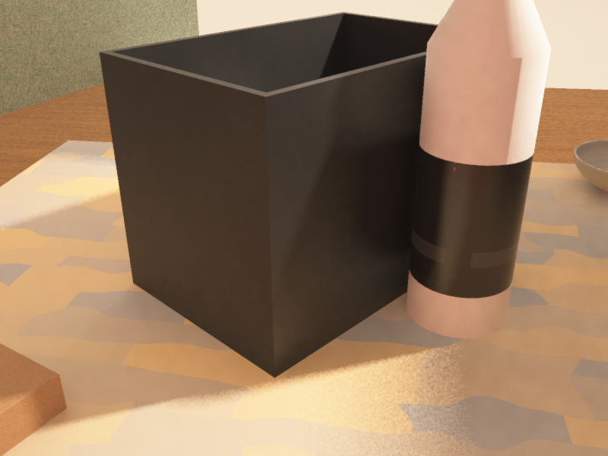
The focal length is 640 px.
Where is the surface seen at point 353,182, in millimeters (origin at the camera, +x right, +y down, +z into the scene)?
(38, -35, 485)

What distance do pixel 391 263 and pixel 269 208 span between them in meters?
0.17

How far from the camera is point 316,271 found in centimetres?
48.7

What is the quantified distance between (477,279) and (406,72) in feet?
0.57

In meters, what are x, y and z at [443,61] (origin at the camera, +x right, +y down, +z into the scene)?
(0.099, -0.118, 0.451)

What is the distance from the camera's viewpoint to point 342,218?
48.9cm

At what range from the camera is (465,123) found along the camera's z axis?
45.6 centimetres

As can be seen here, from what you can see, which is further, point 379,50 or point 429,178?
point 379,50

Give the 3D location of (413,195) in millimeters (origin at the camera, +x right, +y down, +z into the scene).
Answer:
(95, -28, 553)

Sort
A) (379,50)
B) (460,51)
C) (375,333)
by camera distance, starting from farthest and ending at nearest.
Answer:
(379,50)
(375,333)
(460,51)

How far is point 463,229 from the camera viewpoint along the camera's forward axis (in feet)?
1.61

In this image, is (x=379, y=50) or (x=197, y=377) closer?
(x=197, y=377)

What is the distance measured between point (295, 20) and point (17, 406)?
44.3 centimetres

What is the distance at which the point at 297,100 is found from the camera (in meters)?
0.41

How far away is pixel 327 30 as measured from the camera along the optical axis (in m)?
0.69

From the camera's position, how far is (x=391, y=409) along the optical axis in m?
0.46

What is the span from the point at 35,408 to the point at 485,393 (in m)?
0.32

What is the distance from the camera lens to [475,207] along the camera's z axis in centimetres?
48.1

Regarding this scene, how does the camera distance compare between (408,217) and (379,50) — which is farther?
(379,50)

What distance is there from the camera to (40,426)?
44.4cm

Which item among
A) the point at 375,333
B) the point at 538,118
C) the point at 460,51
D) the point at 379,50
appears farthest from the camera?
the point at 379,50

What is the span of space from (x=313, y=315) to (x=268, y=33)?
0.966 ft

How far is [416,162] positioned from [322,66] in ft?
0.71
